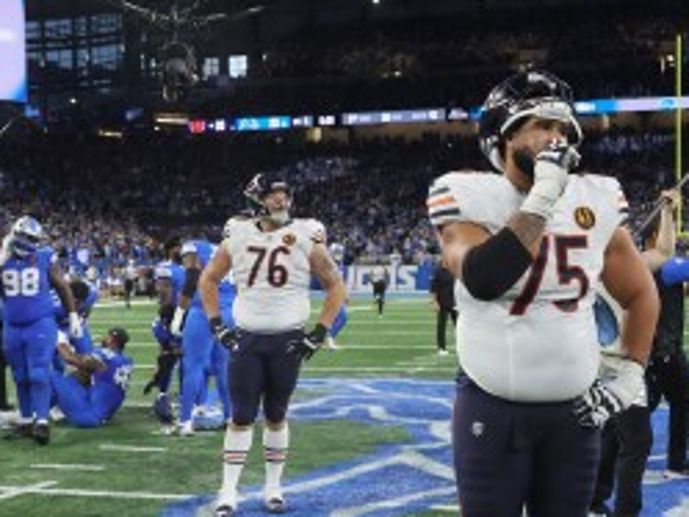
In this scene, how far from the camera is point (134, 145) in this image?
57404 millimetres

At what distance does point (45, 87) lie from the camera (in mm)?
59942

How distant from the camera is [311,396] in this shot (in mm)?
12897

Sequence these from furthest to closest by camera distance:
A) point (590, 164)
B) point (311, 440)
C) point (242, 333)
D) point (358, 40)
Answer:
point (358, 40) > point (590, 164) > point (311, 440) > point (242, 333)

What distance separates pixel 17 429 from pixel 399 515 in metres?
5.05

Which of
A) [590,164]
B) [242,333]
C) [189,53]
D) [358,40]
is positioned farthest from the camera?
[358,40]

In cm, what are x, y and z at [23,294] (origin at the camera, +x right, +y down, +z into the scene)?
(-298, 35, 1022)

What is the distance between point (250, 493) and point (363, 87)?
41.3 m

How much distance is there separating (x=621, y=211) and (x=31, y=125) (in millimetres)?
57851

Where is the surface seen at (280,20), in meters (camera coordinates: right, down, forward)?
(-2.98, -11.38, 52.90)

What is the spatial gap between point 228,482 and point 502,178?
4081mm

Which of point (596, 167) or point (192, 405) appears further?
point (596, 167)

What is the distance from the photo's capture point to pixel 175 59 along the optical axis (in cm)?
2916

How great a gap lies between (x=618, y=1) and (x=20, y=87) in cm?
2585

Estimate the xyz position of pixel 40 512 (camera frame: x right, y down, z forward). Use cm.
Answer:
(-209, 177, 745)

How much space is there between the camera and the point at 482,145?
372 cm

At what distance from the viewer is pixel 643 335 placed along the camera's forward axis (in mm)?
4044

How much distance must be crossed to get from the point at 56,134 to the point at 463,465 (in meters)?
57.3

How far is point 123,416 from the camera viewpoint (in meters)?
11.9

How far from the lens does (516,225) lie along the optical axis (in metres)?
3.25

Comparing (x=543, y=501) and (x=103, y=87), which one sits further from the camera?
(x=103, y=87)

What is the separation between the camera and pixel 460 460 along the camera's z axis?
12.1ft

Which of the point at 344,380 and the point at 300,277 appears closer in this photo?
the point at 300,277
